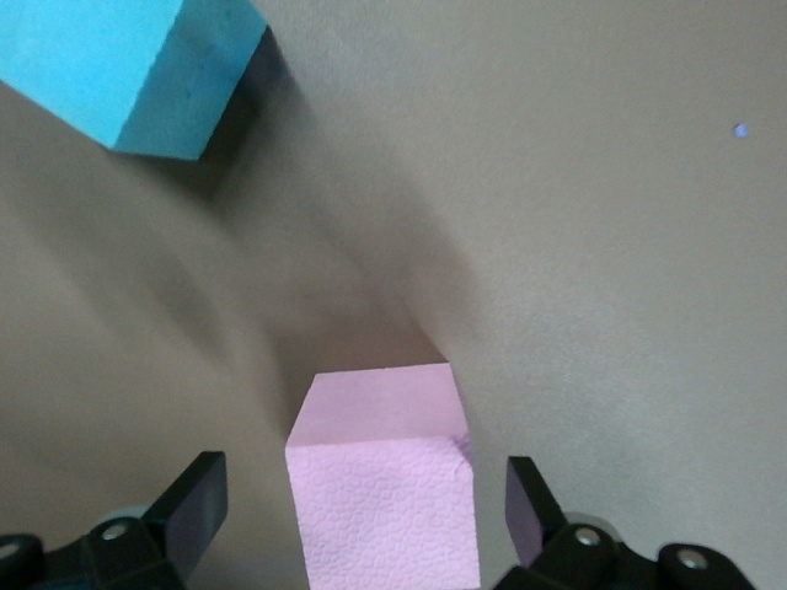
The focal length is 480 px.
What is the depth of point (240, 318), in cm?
20.5
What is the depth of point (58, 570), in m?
0.10
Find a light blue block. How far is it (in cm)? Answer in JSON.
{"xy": [143, 74], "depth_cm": 12.8}
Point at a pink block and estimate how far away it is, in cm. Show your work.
Pixel: (378, 445)
Edges: (293, 488), (471, 475)
Size in pixels = sqrt((471 - 293)^2 + (488 - 475)^2) = 178 px
Real size ≈ 5.7 cm
Distance from the camera = focal length * real size / size in pixels = 480 * 5.7 / 178 = 15.4 cm
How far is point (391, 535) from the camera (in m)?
0.16
